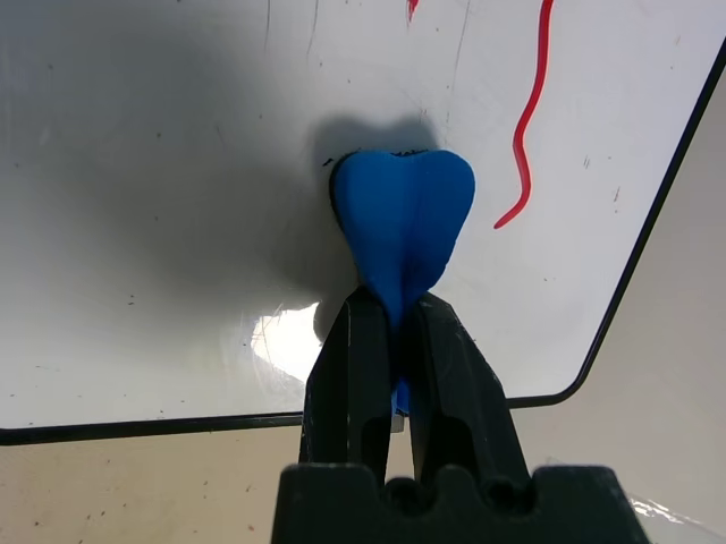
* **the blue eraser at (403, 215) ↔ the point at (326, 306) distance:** 3.8 cm
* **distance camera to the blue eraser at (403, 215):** 10.9 cm
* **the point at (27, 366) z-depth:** 10.8 cm
